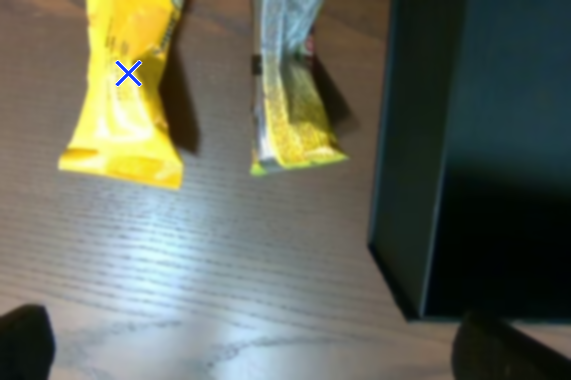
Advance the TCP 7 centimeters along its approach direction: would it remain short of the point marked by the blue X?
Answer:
Yes
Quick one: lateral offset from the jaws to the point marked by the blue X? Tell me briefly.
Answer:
5.6 centimeters to the left, roughly.
